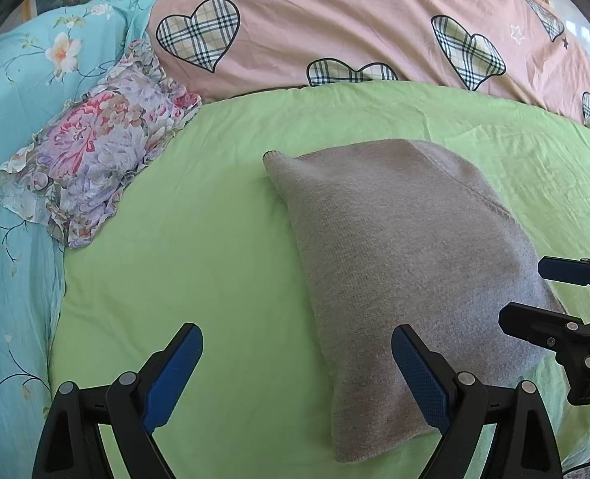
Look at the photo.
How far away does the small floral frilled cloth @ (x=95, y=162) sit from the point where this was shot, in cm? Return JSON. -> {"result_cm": 30.6}
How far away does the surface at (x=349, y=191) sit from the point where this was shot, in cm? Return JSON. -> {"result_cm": 19.4}
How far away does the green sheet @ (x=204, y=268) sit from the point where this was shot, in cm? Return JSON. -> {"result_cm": 24.8}
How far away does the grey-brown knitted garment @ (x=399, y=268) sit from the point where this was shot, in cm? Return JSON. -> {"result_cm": 14.7}
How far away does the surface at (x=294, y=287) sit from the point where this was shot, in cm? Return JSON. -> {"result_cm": 21.5}
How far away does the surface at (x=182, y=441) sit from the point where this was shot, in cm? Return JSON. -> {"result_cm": 13.5}
